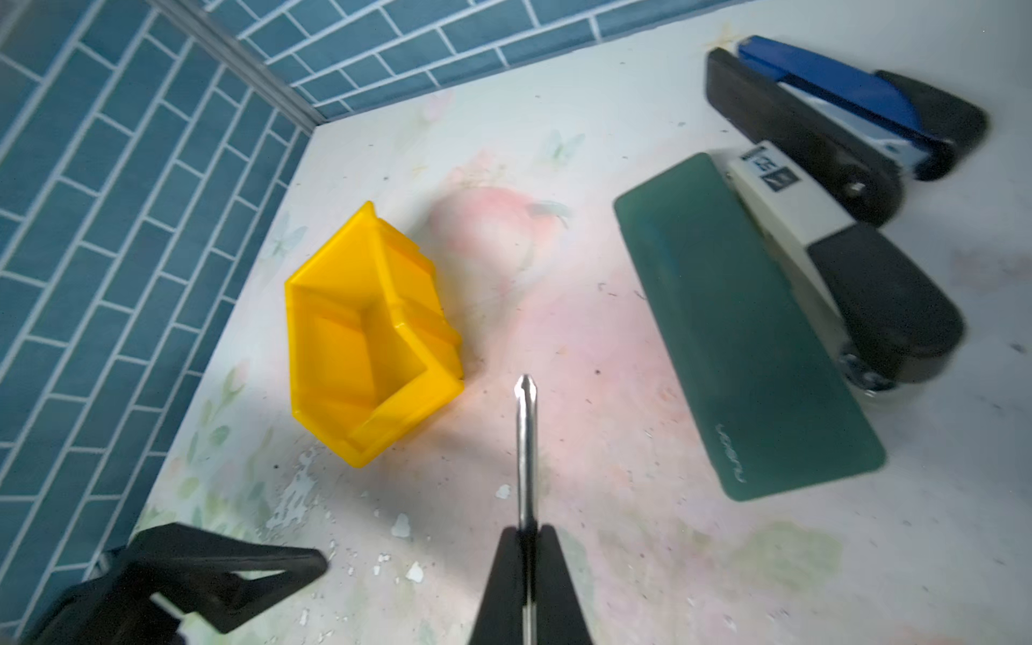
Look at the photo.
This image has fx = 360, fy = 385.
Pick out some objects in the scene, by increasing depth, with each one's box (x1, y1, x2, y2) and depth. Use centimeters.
- stapler: [727, 141, 965, 393], 14.7 cm
- green rectangular case: [614, 154, 886, 500], 18.3 cm
- stapler: [706, 35, 988, 226], 20.2 cm
- yellow plastic bin: [285, 202, 463, 467], 38.4 cm

